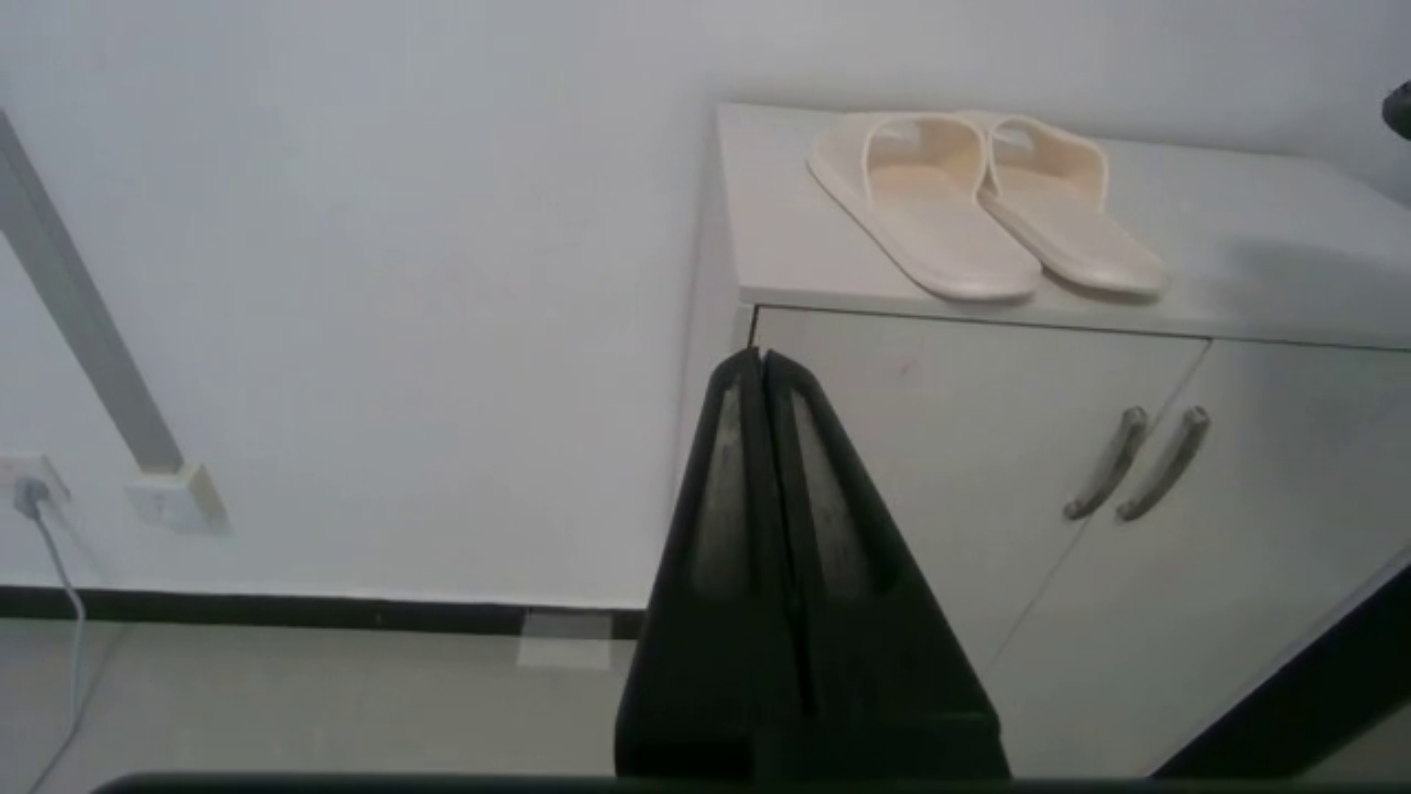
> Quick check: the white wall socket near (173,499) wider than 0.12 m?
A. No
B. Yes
A
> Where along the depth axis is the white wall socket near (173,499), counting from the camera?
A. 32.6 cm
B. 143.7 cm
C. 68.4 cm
C
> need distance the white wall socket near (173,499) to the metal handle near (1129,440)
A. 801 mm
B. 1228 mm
A
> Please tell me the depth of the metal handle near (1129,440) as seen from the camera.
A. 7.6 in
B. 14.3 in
B
